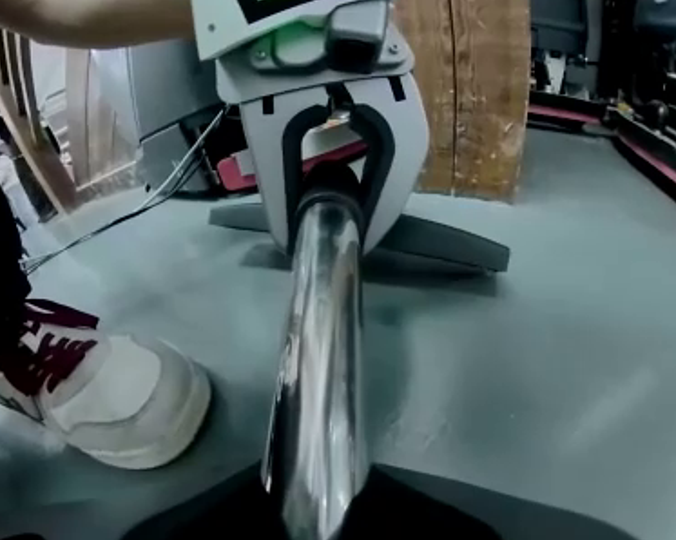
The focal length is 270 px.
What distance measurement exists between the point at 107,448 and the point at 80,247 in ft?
2.230

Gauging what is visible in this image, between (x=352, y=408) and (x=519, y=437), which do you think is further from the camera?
(x=519, y=437)

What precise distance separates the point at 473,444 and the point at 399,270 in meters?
0.156

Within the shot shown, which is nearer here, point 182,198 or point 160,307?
point 160,307

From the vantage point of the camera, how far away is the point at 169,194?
60.0cm

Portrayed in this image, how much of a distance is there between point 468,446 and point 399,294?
12.8 centimetres

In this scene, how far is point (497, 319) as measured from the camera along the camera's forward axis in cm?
19.0

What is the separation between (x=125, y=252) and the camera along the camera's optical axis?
414mm

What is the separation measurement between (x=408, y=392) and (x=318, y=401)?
91 mm

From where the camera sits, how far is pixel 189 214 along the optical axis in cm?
46.8

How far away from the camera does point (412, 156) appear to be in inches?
6.16

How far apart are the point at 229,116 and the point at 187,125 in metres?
0.077

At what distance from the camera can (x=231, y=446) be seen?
140mm

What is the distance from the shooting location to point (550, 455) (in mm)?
110

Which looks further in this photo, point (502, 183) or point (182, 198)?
point (182, 198)

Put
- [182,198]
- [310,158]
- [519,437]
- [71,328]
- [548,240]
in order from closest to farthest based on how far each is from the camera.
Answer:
[519,437], [71,328], [548,240], [310,158], [182,198]

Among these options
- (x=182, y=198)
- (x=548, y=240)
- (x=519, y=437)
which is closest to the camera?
(x=519, y=437)

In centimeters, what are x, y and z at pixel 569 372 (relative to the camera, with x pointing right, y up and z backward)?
(15.8, -6.0, -14.6)

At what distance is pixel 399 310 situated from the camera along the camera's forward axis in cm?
21.0

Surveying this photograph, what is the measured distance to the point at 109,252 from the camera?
0.438 meters

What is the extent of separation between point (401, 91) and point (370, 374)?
6.70 inches

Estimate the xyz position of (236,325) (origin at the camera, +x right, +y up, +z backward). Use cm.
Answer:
(-8.9, -4.7, -22.6)

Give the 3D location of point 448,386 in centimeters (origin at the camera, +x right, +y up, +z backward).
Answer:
(7.0, -7.0, -15.5)
